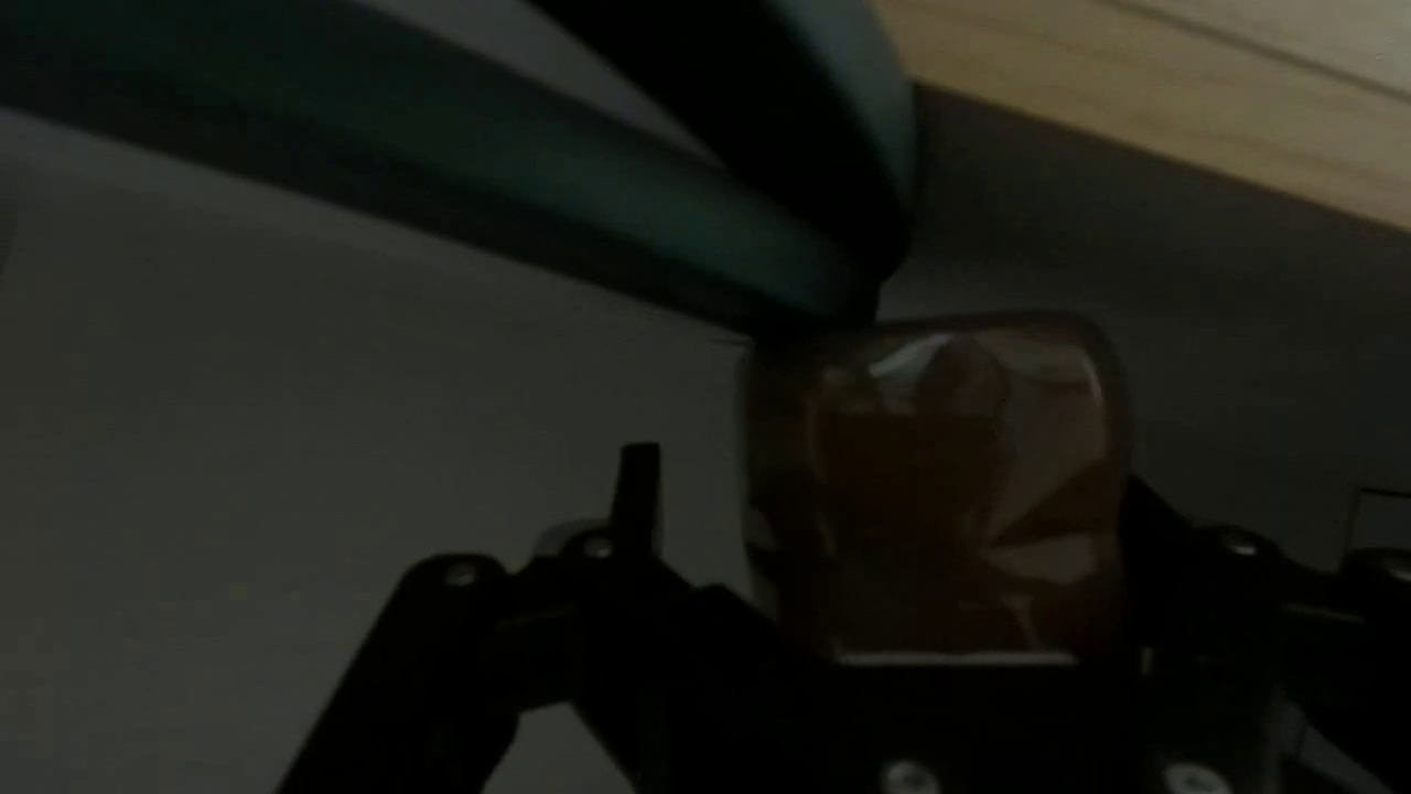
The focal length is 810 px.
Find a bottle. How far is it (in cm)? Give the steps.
Position in the image: (948, 496)
Edge pixels: (743, 490), (1124, 487)
Size in pixels = sqrt((1124 - 743)^2 + (490 - 487)^2) = 381 px
True size: about 6.0 cm
Distance = focal length * true size / size in pixels = 810 * 6.0 / 381 = 12.8 cm
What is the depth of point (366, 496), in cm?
34.1
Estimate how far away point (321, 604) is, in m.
0.341
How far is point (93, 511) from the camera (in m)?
0.336
